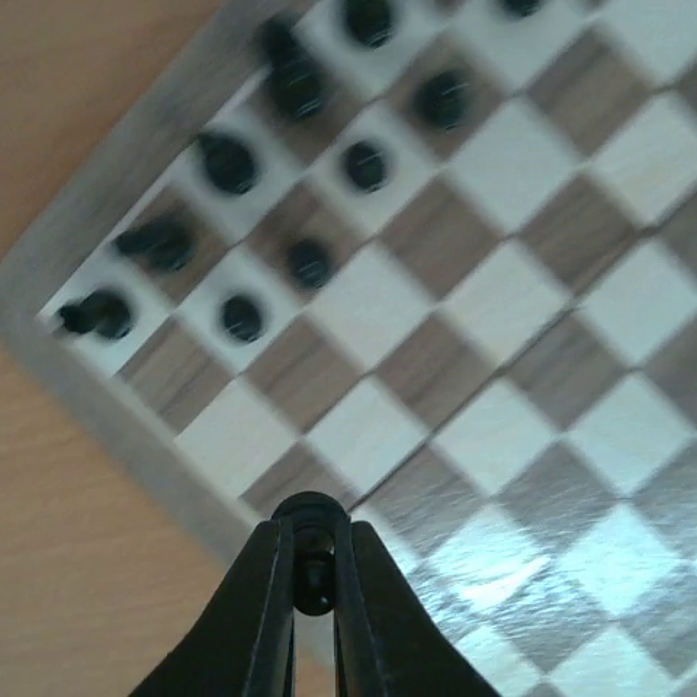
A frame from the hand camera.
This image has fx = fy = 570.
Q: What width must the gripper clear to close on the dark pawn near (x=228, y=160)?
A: around 0.015 meters
